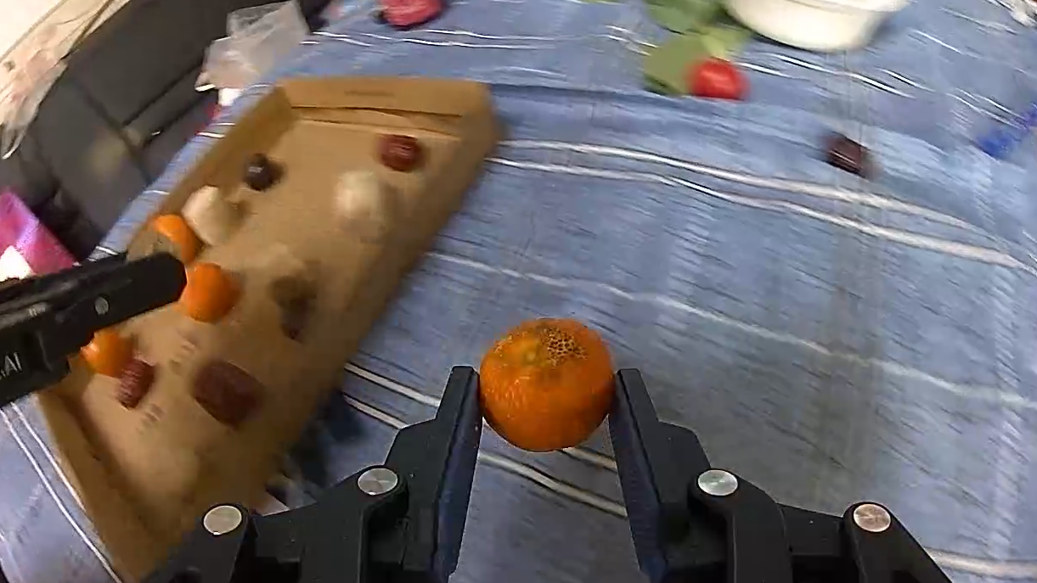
### To crop the orange seen at x=545, y=383 out of this picture while leaving the red tomato seen at x=718, y=77 in, which edge, right or left, should the crop come from?
A) left
B) right
A)

### To slide the red tomato seen at x=718, y=77 toward the centre of the photo, which side of it should you push on, right or left?
A) right
B) left
A)

### If the orange seen at x=545, y=383 were stacked directly on top of the dark fruit seen at x=846, y=153, which way would the orange seen at x=545, y=383 have to shift sideways in the image: left or right?
A) left
B) right
B)

### A rangefinder aimed at the dark fruit seen at x=846, y=153 accidentally measured the orange seen at x=545, y=383 instead. Is the resulting reading for the dark fruit seen at x=846, y=153 too low or too high?
A) too low
B) too high
A)

### Which would a tape measure from the camera show a bigger reading for, the dark fruit seen at x=846, y=153 or the orange seen at x=545, y=383?
A) the dark fruit
B) the orange
A)

